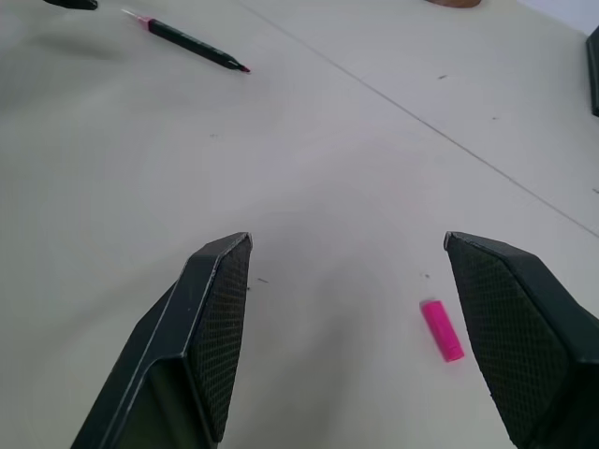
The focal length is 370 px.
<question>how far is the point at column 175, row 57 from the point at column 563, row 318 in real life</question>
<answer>12.1 inches</answer>
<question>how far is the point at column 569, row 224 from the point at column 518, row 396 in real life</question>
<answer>10.2 inches</answer>
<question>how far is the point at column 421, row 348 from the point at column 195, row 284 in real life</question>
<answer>5.9 inches</answer>
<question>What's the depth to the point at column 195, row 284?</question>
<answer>2.7 inches</answer>
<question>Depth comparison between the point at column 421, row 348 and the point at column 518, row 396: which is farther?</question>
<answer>the point at column 421, row 348</answer>
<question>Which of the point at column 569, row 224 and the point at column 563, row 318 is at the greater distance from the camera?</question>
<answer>the point at column 569, row 224</answer>
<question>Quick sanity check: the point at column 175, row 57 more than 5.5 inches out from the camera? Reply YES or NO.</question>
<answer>YES</answer>
